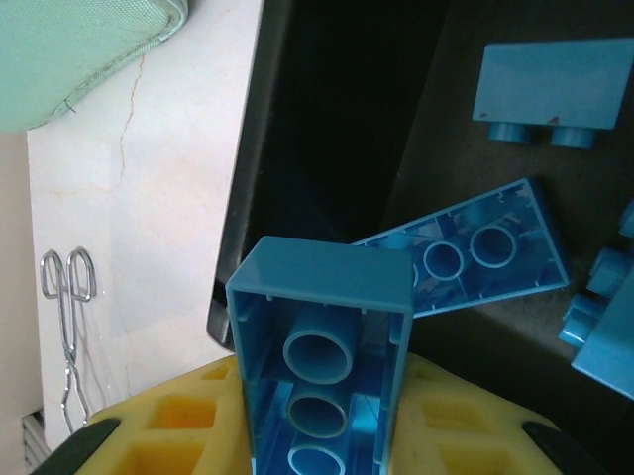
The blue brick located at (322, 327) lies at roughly 0.070 m from the camera.
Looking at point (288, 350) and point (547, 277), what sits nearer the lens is point (288, 350).
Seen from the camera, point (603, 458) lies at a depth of 0.121 m.
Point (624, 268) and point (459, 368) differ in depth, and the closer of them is point (624, 268).
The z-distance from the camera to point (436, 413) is 0.072 m.
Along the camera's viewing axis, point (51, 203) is 0.374 m out.
